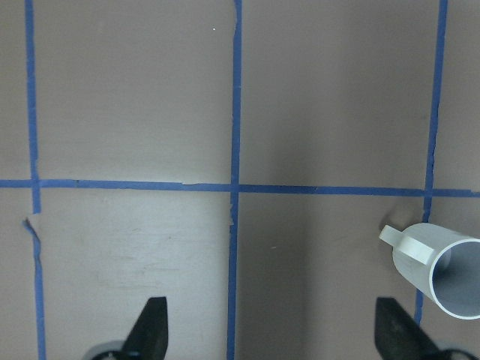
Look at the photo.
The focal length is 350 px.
Q1. How much left-right adjustment before the fingers are lined up with the cup, in centimetres? Use a full sentence.
A1. For the fingers to line up with the cup, the hand should shift 23.1 centimetres right.

Q2. Forward distance along the gripper's pointing direction, fingertips to the cup, in centimetres? Use a full sentence.
A2. The fingertips would come level with the cup after a forward move of 25.3 centimetres.

